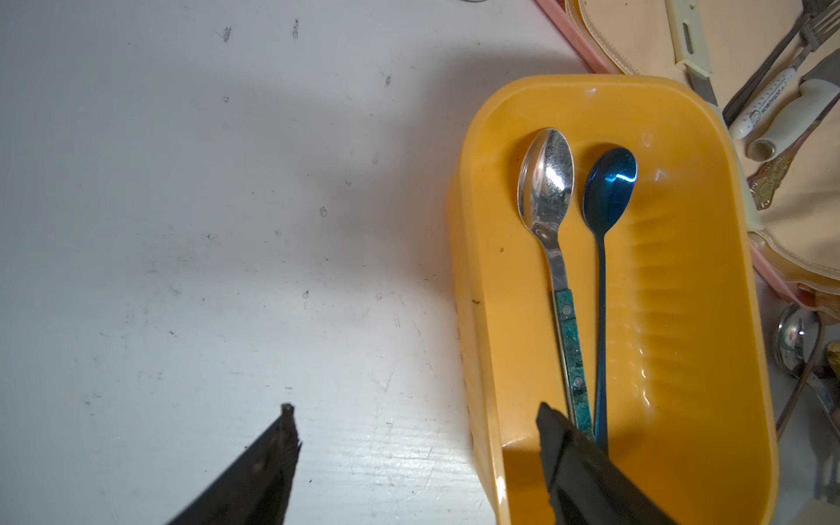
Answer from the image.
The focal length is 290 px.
required lateral move for the spoon at [614, 173]: right
the spoon at [614, 173] vertical alignment error from the gripper axis, hand camera (cm; positive means down): -4
jaw tips to the spoon at [614, 173] forward along the approach axis (cm): 14
